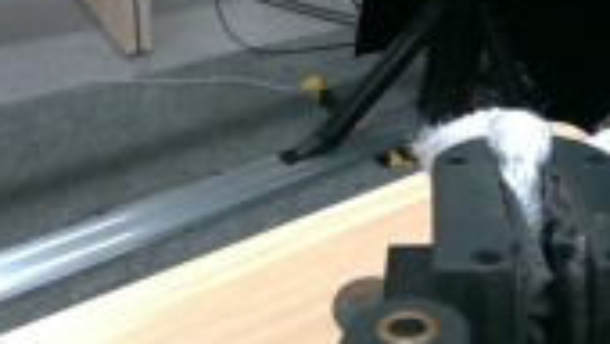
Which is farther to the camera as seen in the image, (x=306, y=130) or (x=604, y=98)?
(x=306, y=130)

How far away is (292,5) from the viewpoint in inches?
75.18

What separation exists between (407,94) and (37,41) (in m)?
0.762

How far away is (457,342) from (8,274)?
4.166 ft

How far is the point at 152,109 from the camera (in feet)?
5.154

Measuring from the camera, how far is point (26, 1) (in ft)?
5.938

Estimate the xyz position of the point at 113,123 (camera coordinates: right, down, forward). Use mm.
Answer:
(-343, -91, 1529)

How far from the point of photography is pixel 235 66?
1.693 m

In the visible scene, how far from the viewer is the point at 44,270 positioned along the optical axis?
4.122 feet

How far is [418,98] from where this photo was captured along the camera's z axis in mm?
1618

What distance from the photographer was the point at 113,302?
44.8 cm

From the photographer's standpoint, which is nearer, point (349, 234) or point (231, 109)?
point (349, 234)

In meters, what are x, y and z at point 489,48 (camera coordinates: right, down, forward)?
(0.352, -0.236, 1.443)

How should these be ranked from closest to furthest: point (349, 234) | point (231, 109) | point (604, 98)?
point (349, 234), point (604, 98), point (231, 109)

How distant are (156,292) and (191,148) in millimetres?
1055

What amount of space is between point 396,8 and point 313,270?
3.549 ft

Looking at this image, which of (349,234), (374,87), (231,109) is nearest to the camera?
(349,234)

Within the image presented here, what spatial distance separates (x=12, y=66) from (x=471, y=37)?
2.914 feet

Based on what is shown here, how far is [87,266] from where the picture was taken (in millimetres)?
1270

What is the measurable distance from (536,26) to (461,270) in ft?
4.544

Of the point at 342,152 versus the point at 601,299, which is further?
the point at 342,152

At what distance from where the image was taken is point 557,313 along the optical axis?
0.080m

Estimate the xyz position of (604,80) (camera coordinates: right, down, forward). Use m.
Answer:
(0.504, -0.154, 1.247)
